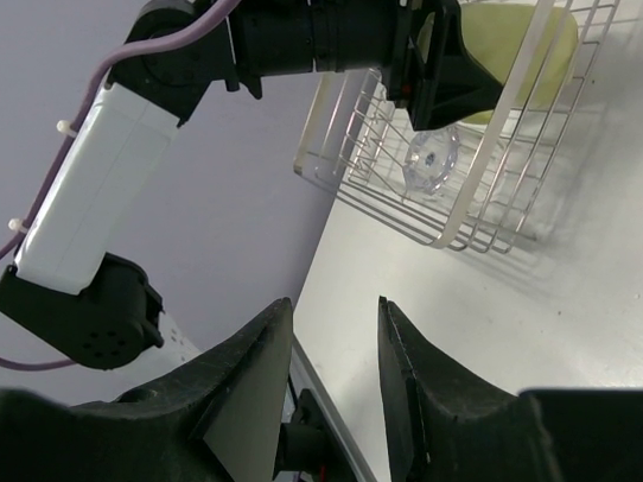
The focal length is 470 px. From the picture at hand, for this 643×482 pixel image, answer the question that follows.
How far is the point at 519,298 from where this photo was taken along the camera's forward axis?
1.350 ft

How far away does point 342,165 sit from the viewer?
0.822 metres

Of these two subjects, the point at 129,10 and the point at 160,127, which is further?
the point at 129,10

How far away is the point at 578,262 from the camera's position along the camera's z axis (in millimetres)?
366

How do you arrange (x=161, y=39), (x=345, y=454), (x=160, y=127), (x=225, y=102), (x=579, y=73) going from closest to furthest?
(x=161, y=39), (x=160, y=127), (x=579, y=73), (x=345, y=454), (x=225, y=102)

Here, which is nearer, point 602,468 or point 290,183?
point 602,468

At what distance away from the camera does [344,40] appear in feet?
1.077

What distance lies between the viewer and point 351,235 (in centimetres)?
73.5

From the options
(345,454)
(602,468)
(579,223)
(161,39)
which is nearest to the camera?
(602,468)

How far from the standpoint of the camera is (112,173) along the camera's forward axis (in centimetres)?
35.3

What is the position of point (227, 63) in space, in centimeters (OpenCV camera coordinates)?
(-6.2, -11.8, 31.5)

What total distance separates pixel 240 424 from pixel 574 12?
1.628 feet

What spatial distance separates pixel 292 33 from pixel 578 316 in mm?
302

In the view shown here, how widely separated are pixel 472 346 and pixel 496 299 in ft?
0.172

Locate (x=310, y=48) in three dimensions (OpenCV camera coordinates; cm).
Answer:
(-0.8, -13.5, 33.1)

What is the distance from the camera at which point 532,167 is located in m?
0.432

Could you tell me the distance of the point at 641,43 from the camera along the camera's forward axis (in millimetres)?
360

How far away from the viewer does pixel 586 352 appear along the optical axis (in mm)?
341

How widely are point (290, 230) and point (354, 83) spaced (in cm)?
28.0

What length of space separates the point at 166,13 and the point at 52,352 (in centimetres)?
67.3

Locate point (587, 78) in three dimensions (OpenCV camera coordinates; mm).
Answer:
(236, -144, 399)

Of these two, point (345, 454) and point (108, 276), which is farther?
point (345, 454)

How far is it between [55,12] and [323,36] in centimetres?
50.6
